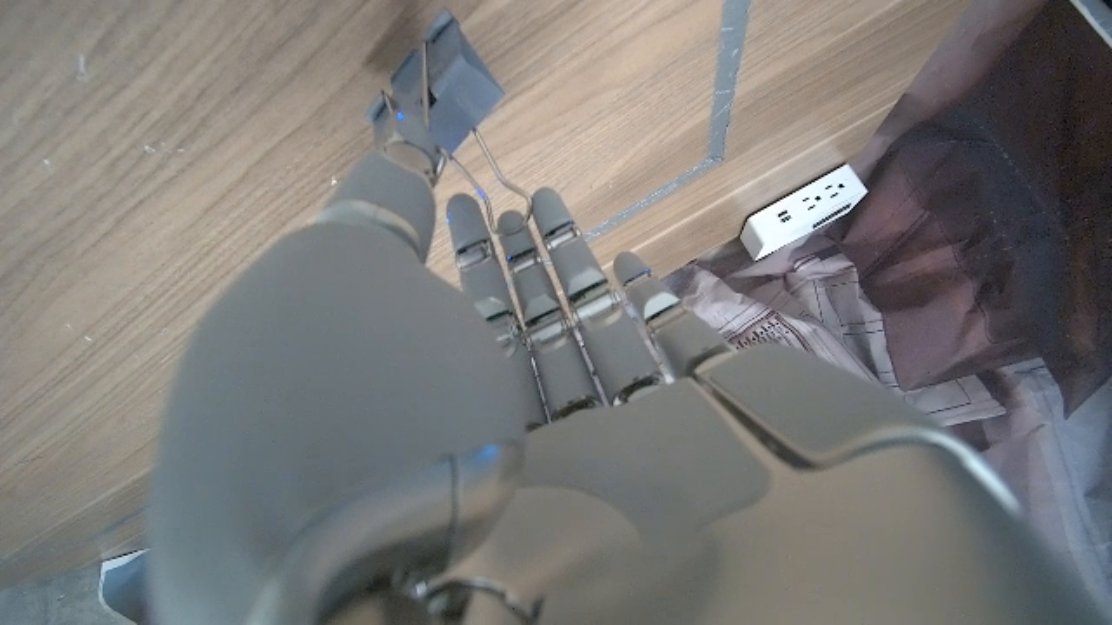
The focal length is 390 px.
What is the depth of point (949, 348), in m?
0.513
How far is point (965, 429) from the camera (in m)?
0.495
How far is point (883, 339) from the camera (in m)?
0.528
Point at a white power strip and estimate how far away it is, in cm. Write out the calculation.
Location: (827, 198)
Opposite edges: (791, 192), (812, 231)
Size in pixels = √((812 − 791)² + (231 − 192)²) = 44 px
Actual size ≈ 6.0 cm
Depth = focal length × actual size ÷ size in pixels = 390 × 6.0 ÷ 44 = 53.2 cm
